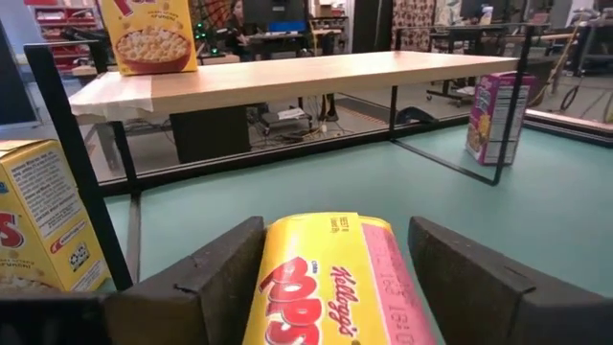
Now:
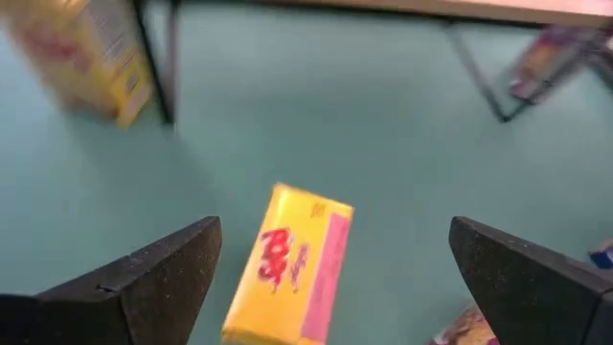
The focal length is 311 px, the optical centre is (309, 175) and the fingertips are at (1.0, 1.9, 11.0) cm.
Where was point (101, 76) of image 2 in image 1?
[36, 246]
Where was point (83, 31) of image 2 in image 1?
[9, 198]
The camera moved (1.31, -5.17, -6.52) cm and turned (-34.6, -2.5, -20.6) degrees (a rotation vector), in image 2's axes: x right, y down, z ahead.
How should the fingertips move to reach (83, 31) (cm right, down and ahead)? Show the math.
Match in image 1: (9, 198)
Lens distortion: small
With the camera's turn undone = (9, 198) rotated by (34.6, 2.5, 20.6) degrees = (6, -143)
Disparity in y = -143 - 31 = -174 px
Pixels from centre = -143 - 175 = -318 px
Depth = (focal length · move down - pixels from centre · move ahead) / disparity = (311 · (-5.17) - (-318) · (-6.52)) / (-174) = (-1607.87 - 2073.36) / (-174) = -3681.23 / (-174) = 21.2 cm
Right of the camera ≈ -15.6 cm
Down from the camera ≈ -9.9 cm
Offset = (right, down, depth) - fingertips = (-15.6, -9.9, 21.2) - (1.0, 1.9, 11.0) = (-16.6, -11.8, 10.2) cm
Would the fingertips close on that exact spot? no
